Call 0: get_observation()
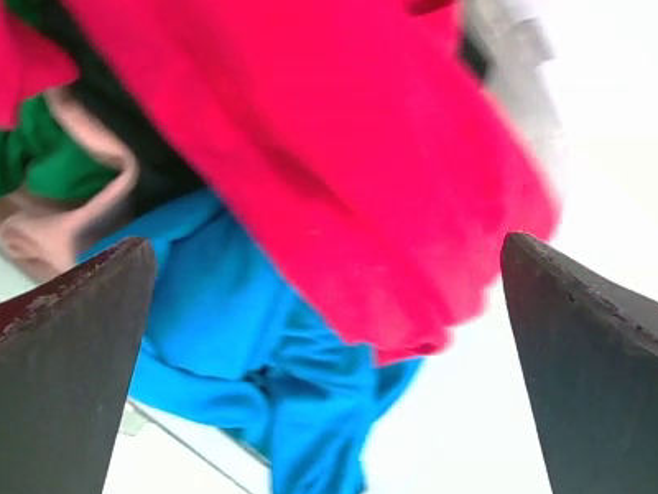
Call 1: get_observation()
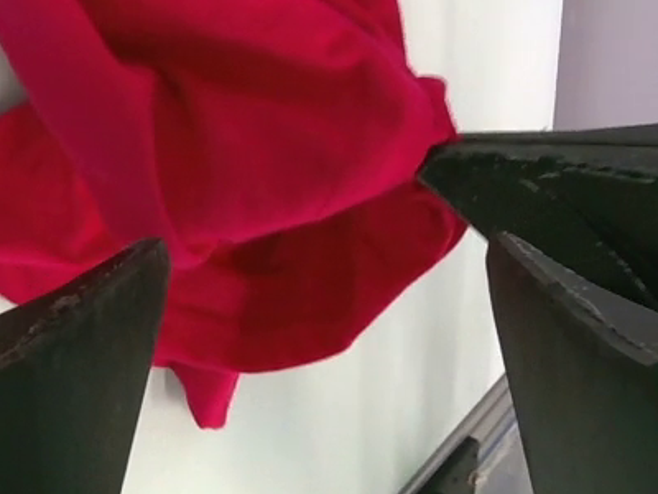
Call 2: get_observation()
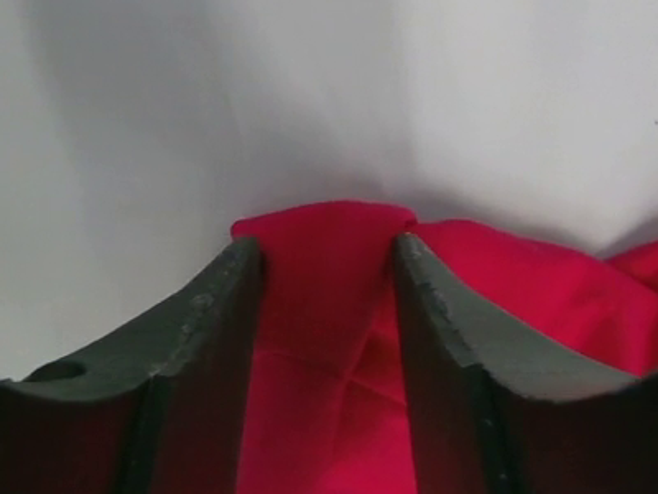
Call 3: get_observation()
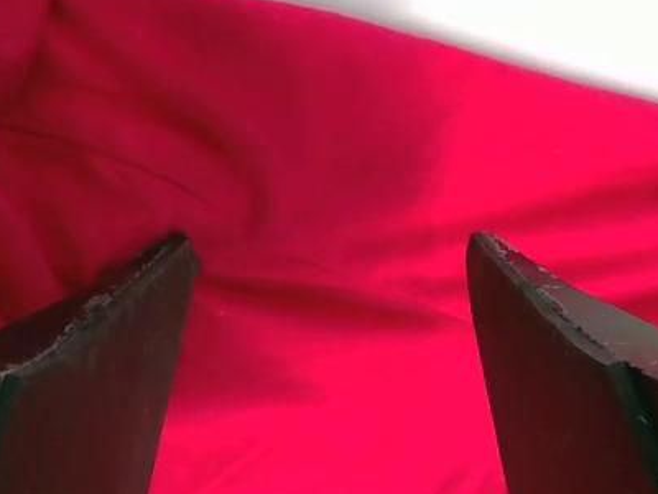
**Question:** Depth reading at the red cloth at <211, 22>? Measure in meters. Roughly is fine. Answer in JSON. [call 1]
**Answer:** {"estimate_m": 0.17}

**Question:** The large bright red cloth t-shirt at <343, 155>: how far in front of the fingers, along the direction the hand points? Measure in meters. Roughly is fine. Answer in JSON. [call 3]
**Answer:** {"estimate_m": 0.02}

